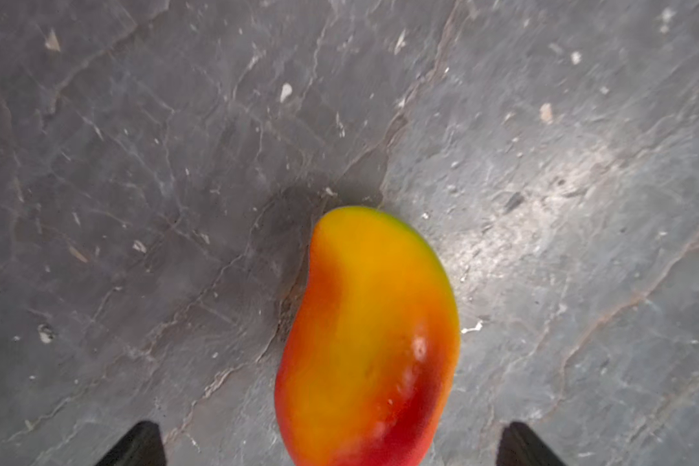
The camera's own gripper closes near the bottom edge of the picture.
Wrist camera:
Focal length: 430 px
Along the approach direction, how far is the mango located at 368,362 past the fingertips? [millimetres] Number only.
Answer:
23
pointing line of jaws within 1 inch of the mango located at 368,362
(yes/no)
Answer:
Yes
